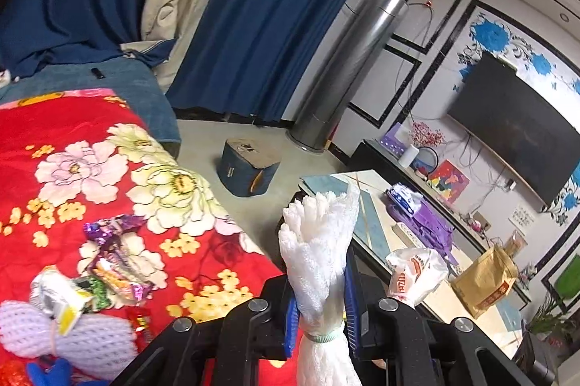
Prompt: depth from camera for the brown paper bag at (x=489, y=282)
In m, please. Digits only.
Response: 0.694

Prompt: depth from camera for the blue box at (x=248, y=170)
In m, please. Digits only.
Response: 1.229

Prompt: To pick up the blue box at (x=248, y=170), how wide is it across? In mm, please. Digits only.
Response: 326

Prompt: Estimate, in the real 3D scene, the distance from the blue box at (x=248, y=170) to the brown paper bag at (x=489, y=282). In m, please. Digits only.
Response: 1.195

